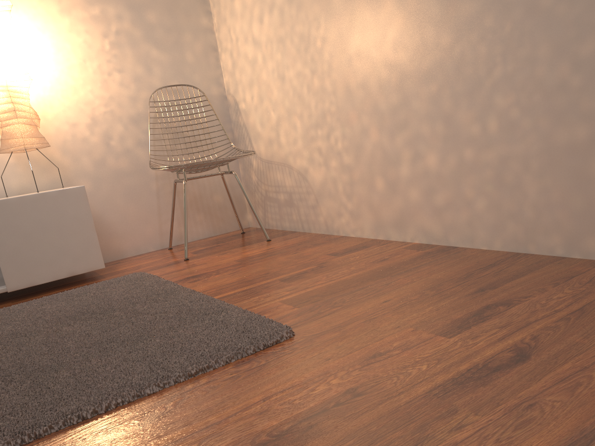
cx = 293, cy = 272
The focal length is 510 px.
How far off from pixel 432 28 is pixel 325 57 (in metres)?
0.62

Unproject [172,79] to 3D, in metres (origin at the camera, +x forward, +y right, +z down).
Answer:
(2.95, -0.69, -1.11)

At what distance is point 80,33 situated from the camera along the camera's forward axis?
8.72 feet

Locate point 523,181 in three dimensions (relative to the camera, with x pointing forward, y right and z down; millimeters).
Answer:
(1673, 751, -298)

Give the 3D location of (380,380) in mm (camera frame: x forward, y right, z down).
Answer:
(1017, 173, 214)

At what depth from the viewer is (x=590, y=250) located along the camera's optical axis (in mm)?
1553

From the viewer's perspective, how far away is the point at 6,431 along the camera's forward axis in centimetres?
101

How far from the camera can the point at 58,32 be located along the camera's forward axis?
260cm

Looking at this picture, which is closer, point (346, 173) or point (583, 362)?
point (583, 362)

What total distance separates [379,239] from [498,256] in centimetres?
66

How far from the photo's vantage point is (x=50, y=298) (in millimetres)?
2097

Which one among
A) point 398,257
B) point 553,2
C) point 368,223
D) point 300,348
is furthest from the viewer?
point 368,223

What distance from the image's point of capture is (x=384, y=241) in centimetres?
226

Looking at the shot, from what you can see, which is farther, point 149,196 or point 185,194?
point 149,196

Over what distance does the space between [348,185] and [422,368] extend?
1500 millimetres

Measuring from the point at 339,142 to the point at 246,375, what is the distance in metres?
1.53

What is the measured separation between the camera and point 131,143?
286cm

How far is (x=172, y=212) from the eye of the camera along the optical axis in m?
2.89

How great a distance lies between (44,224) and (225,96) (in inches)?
55.6

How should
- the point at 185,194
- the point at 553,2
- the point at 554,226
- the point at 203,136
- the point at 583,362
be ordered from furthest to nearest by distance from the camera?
the point at 203,136
the point at 185,194
the point at 554,226
the point at 553,2
the point at 583,362

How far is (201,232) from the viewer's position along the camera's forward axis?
3.16 metres

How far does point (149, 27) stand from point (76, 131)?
2.35ft

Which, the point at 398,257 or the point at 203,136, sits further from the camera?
the point at 203,136
